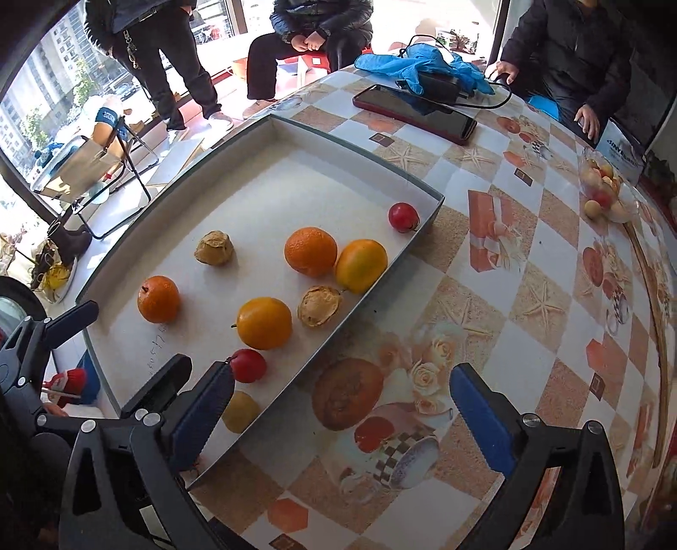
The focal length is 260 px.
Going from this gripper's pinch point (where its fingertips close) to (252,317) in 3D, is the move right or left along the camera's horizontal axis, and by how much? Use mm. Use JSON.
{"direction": "left", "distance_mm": 54}

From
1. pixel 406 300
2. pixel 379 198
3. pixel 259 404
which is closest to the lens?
pixel 259 404

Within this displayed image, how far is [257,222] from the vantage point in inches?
8.35

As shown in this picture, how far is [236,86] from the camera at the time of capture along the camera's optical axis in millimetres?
1324

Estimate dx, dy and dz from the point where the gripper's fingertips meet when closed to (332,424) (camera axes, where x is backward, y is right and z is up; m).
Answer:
(-0.026, -0.007, -0.052)

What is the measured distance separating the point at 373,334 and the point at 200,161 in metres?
0.224

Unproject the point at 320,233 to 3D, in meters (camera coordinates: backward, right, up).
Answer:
(-0.169, -0.013, 0.037)

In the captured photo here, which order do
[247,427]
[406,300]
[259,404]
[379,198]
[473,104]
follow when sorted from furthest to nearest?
1. [473,104]
2. [379,198]
3. [406,300]
4. [259,404]
5. [247,427]

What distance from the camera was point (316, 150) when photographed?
0.760ft

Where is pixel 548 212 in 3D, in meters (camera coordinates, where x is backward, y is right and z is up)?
(-0.214, 0.231, 0.086)

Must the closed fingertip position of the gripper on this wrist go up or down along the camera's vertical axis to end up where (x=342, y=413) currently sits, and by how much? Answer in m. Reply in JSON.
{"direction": "down", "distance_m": 0.045}

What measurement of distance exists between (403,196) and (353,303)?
10.1 cm

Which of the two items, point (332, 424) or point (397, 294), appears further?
point (397, 294)

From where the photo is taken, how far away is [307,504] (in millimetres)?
132

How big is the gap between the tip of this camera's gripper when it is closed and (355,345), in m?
0.046

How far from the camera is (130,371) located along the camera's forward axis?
0.534 feet

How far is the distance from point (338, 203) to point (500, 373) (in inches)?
7.50

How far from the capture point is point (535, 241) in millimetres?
201

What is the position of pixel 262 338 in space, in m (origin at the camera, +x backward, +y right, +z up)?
(-0.150, -0.047, -0.029)

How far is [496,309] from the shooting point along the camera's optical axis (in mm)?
179

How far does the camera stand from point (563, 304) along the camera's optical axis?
0.577 feet

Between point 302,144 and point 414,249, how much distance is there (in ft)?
0.515

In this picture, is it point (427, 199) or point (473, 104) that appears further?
point (473, 104)

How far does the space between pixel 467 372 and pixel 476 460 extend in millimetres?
105

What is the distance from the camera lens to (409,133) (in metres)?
0.262

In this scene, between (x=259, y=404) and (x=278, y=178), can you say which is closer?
(x=259, y=404)

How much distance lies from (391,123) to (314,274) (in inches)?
8.98
